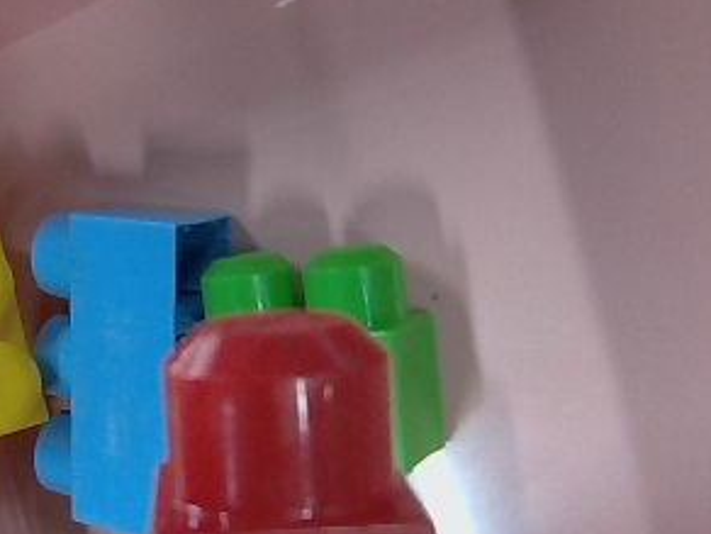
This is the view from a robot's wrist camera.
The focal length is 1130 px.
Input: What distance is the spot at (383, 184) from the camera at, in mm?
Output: 320 mm.
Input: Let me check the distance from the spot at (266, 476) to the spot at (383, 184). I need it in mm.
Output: 197 mm.
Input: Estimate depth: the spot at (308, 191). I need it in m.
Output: 0.330 m.
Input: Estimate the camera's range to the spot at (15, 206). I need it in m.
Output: 0.373 m.
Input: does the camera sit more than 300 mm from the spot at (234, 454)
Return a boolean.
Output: False
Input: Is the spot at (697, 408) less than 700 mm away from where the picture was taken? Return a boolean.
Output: True
